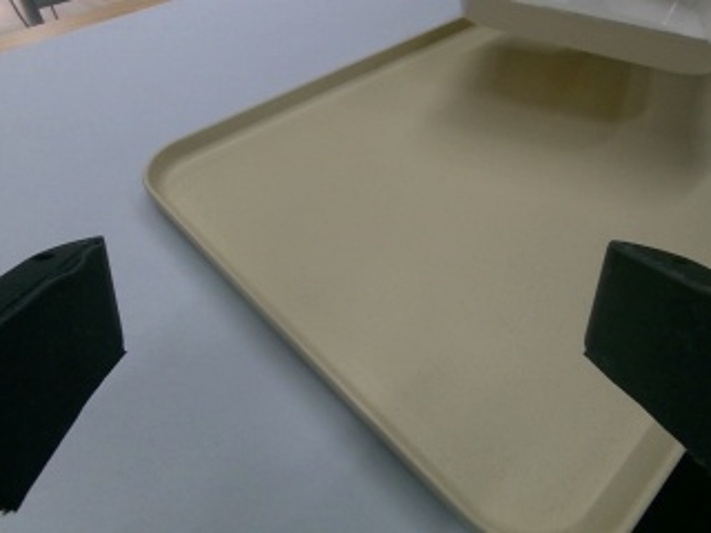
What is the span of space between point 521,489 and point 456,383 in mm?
41

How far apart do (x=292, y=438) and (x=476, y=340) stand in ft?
0.27

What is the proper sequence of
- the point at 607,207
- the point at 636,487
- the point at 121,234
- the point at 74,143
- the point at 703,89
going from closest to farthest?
the point at 636,487
the point at 121,234
the point at 607,207
the point at 74,143
the point at 703,89

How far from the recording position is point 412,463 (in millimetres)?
159

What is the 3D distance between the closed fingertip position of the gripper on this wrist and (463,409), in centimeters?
9.2

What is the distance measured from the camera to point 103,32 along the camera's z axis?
0.40 m

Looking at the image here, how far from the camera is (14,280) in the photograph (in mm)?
69

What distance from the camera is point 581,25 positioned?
271 mm

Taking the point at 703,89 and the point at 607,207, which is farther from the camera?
the point at 703,89

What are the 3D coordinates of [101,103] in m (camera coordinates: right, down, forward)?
(-0.176, -0.113, 0.320)

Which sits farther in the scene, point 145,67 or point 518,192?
point 145,67

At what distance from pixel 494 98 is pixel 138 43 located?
286 mm

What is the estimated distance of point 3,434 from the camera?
5.9 centimetres

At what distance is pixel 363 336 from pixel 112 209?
0.503 feet

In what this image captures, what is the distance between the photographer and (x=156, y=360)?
189mm

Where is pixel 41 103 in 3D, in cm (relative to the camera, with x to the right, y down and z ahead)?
(-21.9, -11.4, 31.8)

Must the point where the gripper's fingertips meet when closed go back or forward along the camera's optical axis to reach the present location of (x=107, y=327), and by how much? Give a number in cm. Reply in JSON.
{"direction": "back", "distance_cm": 2.9}

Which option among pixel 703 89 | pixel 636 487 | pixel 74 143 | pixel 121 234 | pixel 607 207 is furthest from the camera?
pixel 703 89

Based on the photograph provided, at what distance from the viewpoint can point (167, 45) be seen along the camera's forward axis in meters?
0.38

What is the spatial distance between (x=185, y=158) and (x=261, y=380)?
149 millimetres

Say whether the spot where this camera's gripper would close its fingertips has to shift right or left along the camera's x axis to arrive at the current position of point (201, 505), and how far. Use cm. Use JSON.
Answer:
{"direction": "left", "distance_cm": 5.2}

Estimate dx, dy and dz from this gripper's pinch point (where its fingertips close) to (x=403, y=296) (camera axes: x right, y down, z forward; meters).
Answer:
(0.019, 0.011, 0.102)

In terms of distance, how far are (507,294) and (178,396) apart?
144 mm

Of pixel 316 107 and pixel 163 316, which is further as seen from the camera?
pixel 316 107

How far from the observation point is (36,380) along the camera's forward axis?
0.07 m

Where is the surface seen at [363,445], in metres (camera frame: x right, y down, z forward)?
(0.002, 0.063, 0.171)

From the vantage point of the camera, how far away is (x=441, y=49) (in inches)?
14.52
